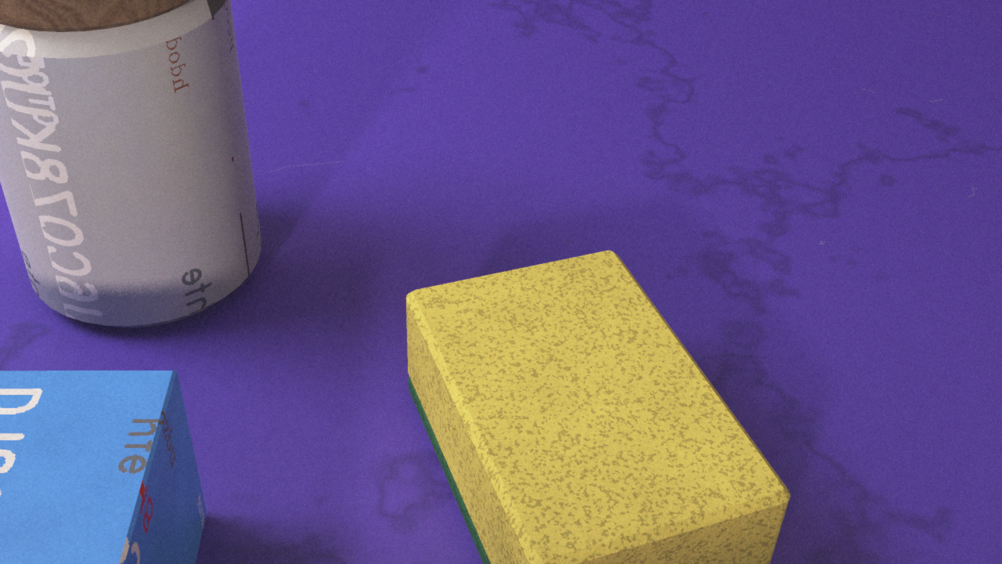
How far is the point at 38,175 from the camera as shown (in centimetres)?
31.9

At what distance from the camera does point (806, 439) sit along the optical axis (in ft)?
1.09

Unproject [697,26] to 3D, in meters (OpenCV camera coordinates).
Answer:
(0.097, -0.126, 0.545)

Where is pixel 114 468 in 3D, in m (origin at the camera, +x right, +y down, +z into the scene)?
(-0.085, 0.041, 0.243)

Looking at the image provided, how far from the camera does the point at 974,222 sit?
0.42m

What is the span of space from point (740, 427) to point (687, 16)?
322 millimetres

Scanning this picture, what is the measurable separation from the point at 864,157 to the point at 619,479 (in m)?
0.25

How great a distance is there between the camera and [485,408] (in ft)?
0.93

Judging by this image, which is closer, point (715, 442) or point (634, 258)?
point (715, 442)

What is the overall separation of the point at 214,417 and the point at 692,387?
0.14 metres

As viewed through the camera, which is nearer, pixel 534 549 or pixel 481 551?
pixel 534 549

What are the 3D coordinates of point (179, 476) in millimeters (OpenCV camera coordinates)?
(-79, 48, 272)

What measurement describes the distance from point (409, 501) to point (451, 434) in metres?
0.03

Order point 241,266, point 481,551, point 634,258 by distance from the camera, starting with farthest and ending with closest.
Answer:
1. point 634,258
2. point 241,266
3. point 481,551

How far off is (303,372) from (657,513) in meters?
0.14

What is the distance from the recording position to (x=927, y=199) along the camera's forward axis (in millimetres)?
434

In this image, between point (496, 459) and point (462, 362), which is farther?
point (462, 362)

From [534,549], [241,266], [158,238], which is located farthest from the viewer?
[241,266]

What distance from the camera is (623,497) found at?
0.26m

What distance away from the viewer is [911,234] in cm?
41.5

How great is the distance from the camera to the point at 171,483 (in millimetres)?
264

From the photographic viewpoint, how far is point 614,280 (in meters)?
0.33

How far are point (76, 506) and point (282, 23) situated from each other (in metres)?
0.34
